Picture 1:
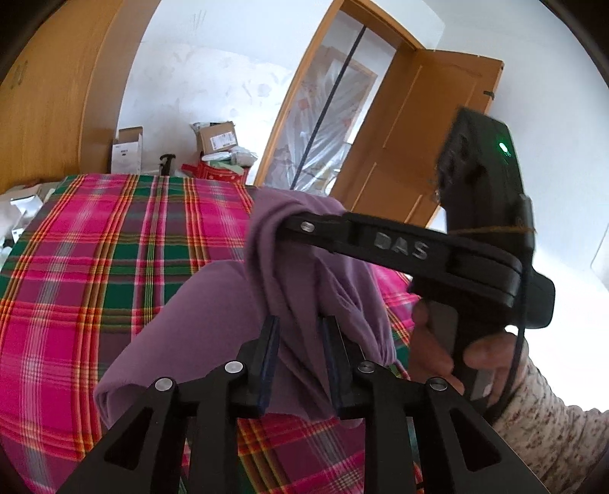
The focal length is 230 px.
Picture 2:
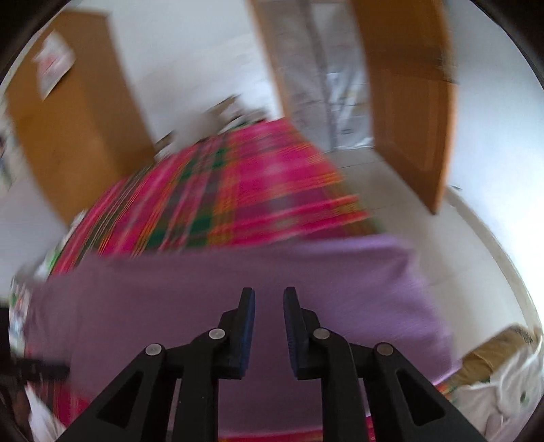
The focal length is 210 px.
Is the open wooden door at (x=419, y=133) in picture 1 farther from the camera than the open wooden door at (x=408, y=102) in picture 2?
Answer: yes
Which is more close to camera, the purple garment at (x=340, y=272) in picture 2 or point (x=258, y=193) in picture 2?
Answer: the purple garment at (x=340, y=272) in picture 2
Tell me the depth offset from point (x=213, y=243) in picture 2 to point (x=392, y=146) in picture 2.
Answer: 109cm
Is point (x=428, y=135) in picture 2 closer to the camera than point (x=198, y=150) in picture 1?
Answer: yes
